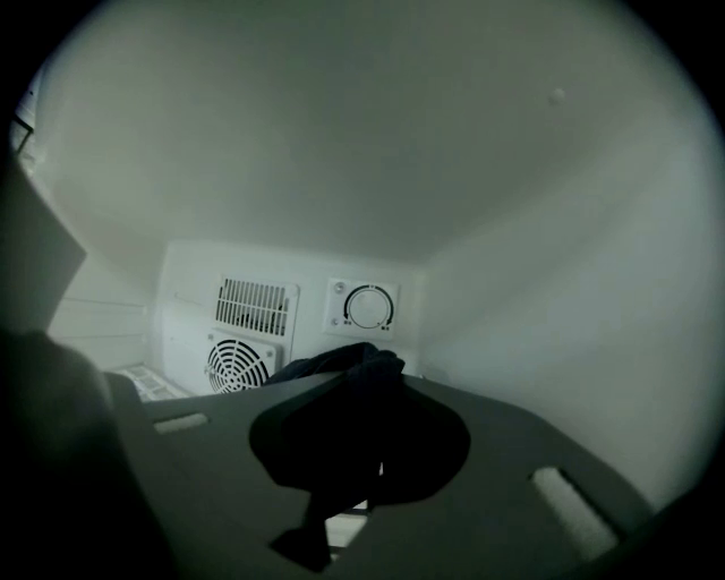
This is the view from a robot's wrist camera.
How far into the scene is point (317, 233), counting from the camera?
0.123 m
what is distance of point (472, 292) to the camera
0.083 m
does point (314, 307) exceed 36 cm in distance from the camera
no
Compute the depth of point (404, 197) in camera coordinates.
0.073 m
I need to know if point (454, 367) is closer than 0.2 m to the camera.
yes
